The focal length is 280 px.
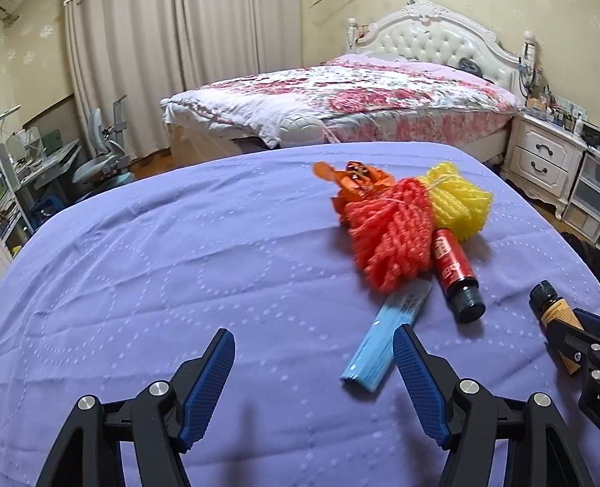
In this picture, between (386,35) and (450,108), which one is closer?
(450,108)

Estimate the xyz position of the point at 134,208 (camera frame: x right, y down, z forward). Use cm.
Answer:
(-20.6, -4.6, 29.6)

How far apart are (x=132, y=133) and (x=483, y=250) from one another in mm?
2903

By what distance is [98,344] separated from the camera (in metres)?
0.152

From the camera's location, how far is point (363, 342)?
5.35 inches

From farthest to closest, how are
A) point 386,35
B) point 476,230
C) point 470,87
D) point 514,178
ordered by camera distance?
point 386,35 → point 514,178 → point 470,87 → point 476,230

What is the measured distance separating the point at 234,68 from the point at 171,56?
2.328ft

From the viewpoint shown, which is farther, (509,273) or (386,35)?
(386,35)

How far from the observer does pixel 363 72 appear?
1.547 meters

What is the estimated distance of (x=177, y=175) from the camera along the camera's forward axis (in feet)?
1.181

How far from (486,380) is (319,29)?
3.683 m

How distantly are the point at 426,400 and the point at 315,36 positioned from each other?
143.93 inches

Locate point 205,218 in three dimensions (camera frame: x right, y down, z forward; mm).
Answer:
(-94, -25, 263)

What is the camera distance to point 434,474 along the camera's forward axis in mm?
81

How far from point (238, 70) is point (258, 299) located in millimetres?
3016

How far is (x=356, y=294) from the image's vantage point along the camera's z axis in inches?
6.77

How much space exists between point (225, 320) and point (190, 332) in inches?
0.96

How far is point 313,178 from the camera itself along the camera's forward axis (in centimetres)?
30.2

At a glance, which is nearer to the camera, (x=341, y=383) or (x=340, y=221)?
(x=341, y=383)

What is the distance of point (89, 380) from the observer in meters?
0.129

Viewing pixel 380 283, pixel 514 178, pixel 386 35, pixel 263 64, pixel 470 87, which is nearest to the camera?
pixel 380 283

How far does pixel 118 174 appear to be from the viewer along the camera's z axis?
75.87 inches

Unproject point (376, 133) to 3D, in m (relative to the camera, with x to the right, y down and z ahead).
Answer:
(0.200, -0.298, 0.676)
